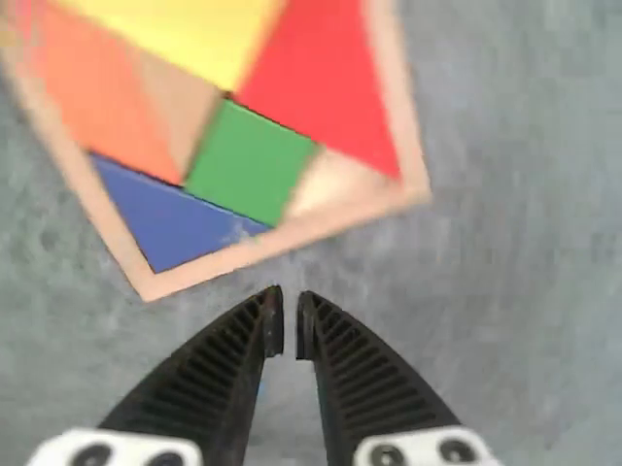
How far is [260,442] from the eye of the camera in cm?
22.8

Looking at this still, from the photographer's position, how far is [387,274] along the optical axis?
0.670 ft

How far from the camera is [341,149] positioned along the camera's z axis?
0.174 meters

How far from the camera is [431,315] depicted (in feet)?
0.714

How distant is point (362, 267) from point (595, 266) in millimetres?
124

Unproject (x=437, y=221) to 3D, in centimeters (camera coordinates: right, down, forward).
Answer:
(5.9, -0.3, 19.9)

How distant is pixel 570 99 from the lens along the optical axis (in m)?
0.189

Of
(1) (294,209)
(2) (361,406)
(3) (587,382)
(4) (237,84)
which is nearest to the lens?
(2) (361,406)

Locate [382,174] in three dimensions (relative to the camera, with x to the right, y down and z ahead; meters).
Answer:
(0.031, -0.022, 0.181)

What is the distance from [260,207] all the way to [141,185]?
0.045 metres

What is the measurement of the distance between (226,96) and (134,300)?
0.093 metres

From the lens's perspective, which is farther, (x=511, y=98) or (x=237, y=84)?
(x=511, y=98)

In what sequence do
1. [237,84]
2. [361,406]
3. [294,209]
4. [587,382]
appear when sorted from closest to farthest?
[361,406] → [237,84] → [294,209] → [587,382]

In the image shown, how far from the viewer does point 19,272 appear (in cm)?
17.3

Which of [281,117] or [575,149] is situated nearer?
[281,117]

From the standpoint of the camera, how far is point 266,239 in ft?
0.596

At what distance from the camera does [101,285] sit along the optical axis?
181 mm

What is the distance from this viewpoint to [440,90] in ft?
0.579

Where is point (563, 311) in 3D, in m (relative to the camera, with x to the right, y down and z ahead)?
(0.135, 0.044, 0.233)

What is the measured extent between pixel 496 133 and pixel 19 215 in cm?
19.2

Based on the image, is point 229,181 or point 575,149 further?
point 575,149

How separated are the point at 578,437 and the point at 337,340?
252mm

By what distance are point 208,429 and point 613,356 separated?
0.861 ft
